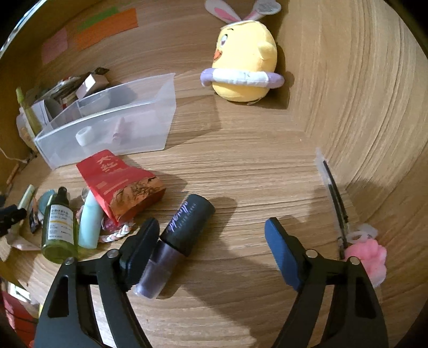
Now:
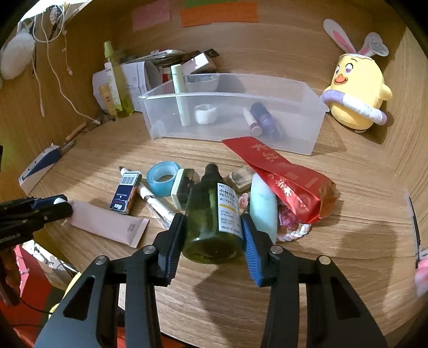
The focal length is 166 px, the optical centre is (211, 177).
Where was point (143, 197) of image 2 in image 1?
[40, 221]
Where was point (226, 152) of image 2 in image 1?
hidden
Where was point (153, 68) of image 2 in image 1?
[53, 103]
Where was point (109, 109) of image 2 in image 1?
[32, 147]
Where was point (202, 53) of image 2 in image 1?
[90, 75]
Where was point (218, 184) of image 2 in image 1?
[52, 205]
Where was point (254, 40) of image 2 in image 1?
[137, 45]
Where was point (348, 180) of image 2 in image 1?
[206, 165]
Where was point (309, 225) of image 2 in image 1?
[128, 225]
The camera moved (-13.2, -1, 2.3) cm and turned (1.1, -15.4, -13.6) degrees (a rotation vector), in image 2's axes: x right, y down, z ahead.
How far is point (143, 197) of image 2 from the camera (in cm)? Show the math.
Match in image 1: (40, 221)
Lens distortion: too large to triangulate
Estimated depth ~ 16.1 cm
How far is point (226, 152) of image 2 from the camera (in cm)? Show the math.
Match in image 1: hidden, so can't triangulate
Estimated depth ~ 21.9 cm
